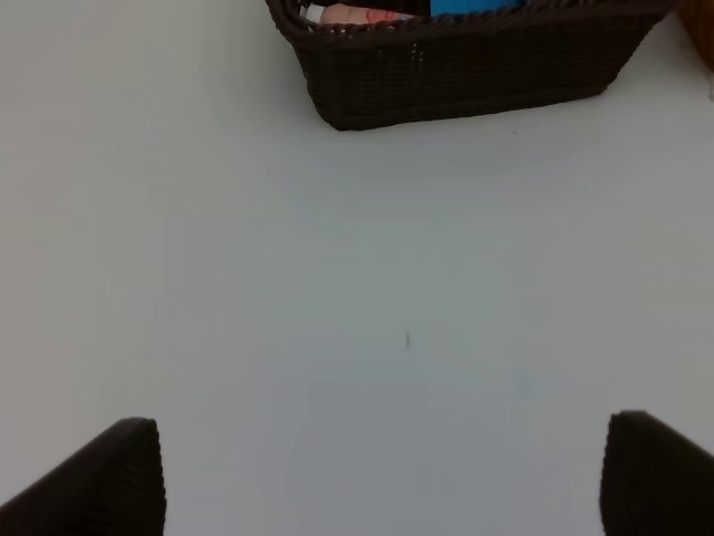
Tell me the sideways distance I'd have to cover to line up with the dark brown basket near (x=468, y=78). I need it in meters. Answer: Right: 0.056 m.
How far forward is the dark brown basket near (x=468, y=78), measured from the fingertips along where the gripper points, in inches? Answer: 11.1 in.
